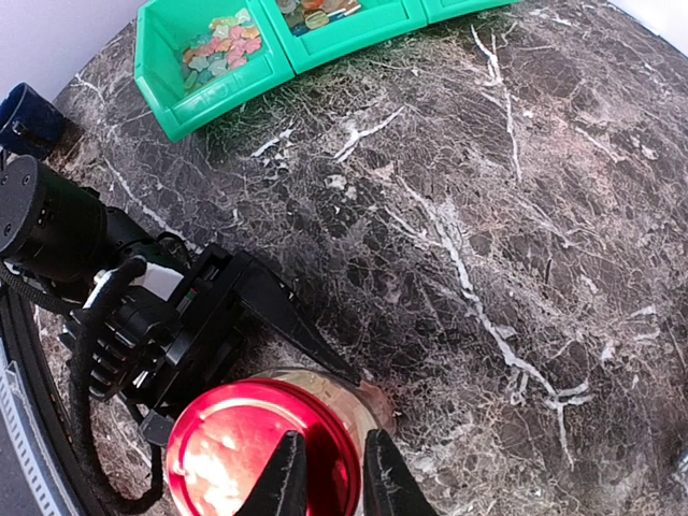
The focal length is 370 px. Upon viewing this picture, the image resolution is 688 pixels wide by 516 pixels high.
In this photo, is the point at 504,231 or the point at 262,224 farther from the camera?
the point at 262,224

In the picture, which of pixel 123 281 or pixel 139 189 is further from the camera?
pixel 139 189

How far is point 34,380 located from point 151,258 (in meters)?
0.26

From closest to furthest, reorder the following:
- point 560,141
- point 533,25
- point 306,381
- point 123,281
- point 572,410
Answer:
point 123,281 < point 306,381 < point 572,410 < point 560,141 < point 533,25

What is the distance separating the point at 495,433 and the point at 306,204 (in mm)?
201

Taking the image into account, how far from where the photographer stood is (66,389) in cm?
27.6

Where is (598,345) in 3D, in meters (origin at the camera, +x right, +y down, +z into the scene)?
(0.170, 0.056, 0.191)

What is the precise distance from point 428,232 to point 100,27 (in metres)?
0.63

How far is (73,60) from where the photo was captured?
45.8cm

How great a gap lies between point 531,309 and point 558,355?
3.5 cm

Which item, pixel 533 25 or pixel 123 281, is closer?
pixel 123 281

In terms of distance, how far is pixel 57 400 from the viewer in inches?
10.84

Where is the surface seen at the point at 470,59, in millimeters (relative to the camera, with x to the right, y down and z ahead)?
(117, -171, 271)

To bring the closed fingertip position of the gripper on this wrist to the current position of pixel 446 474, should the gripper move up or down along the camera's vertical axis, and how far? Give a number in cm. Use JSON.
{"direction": "down", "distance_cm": 8.1}

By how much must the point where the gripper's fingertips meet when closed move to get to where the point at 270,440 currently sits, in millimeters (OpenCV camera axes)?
(-19, 1, 4)

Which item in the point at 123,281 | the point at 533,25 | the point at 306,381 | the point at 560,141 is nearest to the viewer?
the point at 123,281

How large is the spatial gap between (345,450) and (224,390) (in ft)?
0.13

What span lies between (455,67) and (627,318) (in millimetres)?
236

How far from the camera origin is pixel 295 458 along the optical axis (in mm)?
76

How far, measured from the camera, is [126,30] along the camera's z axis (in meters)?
0.43

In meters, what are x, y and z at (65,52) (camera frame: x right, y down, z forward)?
(-0.451, -0.346, 0.436)

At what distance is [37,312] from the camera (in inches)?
12.32

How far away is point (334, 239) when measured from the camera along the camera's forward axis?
0.25 metres

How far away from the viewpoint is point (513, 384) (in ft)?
0.65

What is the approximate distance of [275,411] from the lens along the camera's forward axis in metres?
0.10

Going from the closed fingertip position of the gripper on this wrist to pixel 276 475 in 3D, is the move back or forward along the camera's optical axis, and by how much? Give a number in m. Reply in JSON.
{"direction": "back", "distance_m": 0.024}

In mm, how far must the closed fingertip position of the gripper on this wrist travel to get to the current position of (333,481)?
11
